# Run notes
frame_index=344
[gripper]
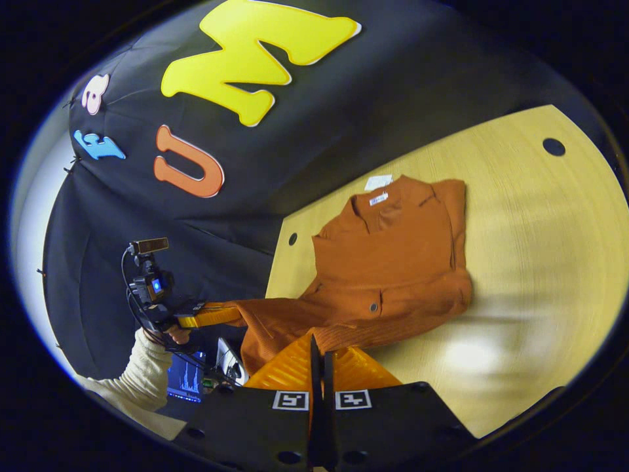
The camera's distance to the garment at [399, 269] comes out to 14.2 inches.
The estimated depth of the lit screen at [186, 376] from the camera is 31.2 inches.
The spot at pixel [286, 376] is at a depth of 3.1 inches.
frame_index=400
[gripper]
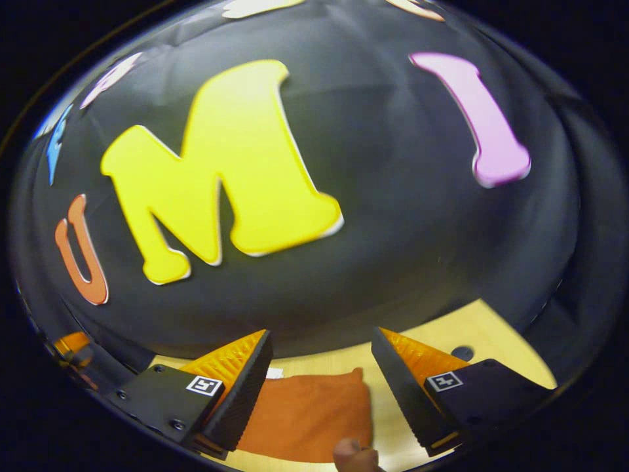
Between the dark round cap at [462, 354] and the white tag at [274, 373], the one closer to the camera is the dark round cap.
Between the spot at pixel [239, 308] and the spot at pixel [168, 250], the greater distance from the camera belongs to the spot at pixel [239, 308].
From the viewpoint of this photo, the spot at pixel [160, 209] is 10.2 inches away.
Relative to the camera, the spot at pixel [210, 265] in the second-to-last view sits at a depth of 39.0 inches.
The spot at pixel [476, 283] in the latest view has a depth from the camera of 12.8 inches.
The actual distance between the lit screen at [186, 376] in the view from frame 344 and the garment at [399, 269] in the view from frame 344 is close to 52.7 inches.
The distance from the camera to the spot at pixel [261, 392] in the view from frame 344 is 2.4 inches.
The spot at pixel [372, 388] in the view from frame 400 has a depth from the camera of 12.1 inches.
